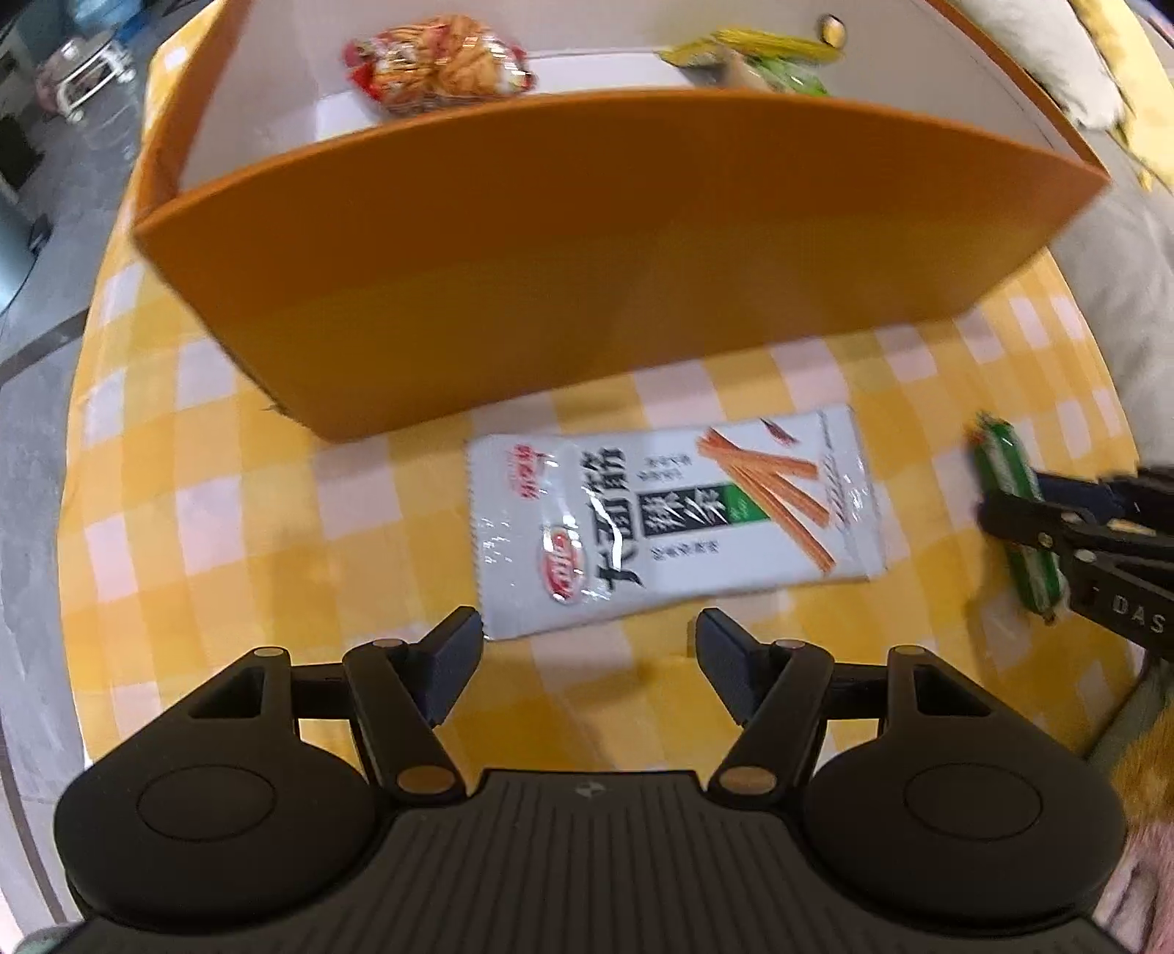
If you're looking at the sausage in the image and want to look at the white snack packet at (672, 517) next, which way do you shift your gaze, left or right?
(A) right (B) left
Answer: (B) left
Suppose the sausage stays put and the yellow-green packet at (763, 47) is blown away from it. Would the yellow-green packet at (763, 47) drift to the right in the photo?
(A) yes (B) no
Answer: (B) no
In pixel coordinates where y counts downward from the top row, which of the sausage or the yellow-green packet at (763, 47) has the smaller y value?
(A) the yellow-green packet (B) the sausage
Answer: (A) the yellow-green packet
